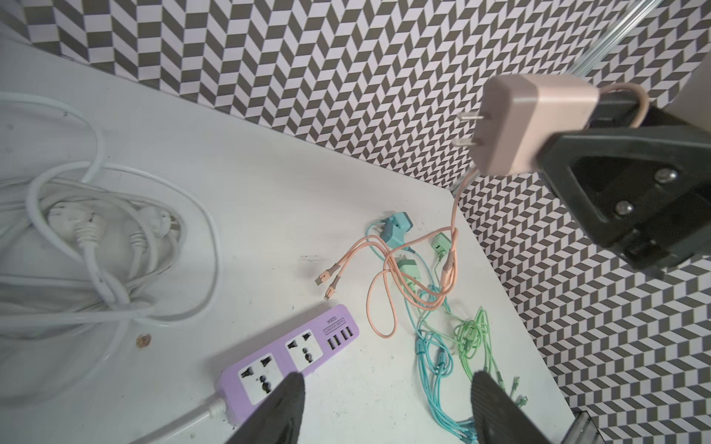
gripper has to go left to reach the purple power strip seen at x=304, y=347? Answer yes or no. yes
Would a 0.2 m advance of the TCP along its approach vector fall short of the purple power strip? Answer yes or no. no
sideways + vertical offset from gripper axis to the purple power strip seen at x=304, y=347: 0.089 m to the left, then 0.142 m down
